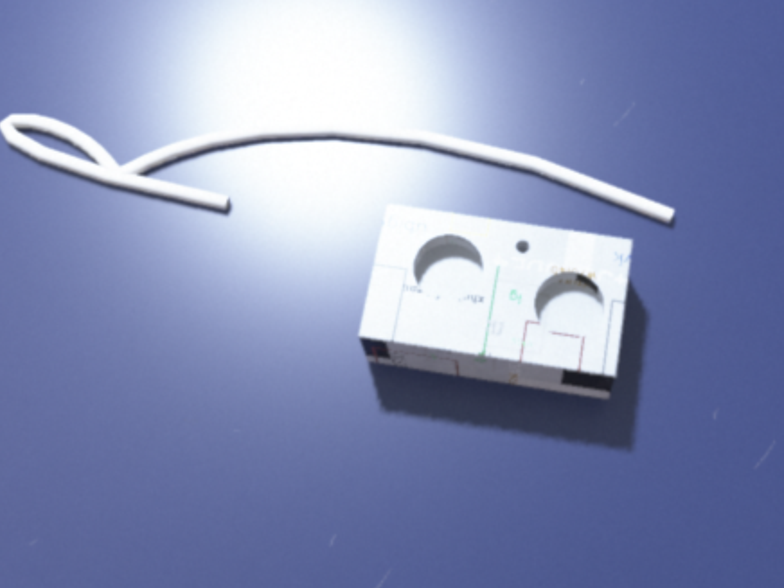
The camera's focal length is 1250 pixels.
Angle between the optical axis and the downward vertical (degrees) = 19
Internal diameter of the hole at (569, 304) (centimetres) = 3
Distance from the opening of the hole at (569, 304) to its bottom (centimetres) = 1
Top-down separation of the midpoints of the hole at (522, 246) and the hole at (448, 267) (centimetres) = 3
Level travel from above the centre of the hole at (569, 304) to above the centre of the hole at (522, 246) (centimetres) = 3
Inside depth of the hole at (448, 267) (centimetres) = 1
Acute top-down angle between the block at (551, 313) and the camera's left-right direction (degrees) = 11
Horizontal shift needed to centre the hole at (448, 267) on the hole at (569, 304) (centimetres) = 5
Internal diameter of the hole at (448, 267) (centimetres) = 3
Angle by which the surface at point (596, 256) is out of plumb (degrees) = 90
